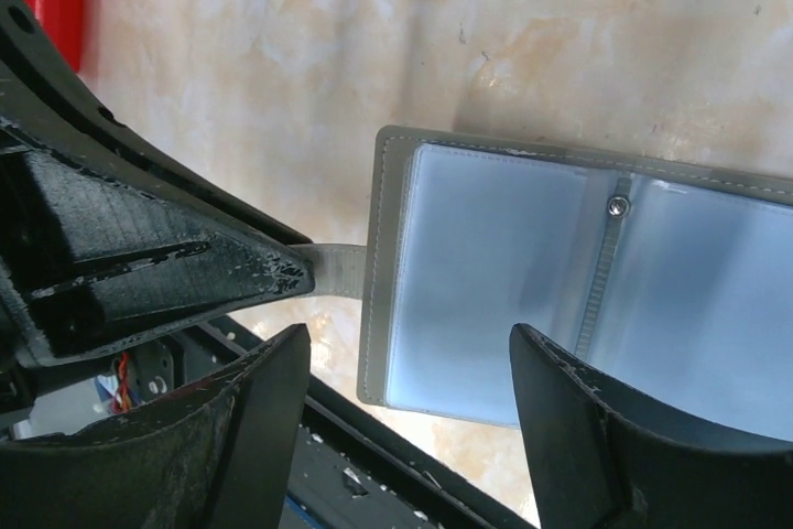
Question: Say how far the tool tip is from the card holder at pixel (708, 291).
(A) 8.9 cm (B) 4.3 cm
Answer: A

